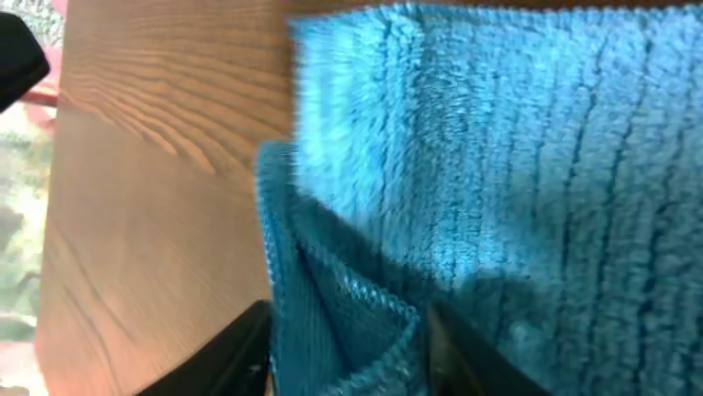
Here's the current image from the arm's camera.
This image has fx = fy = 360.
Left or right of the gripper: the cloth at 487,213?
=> Right.
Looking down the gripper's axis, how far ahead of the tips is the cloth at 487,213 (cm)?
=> Roughly 2.7 centimeters.
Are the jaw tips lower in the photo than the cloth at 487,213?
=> Yes.
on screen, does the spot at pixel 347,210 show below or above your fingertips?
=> Above.
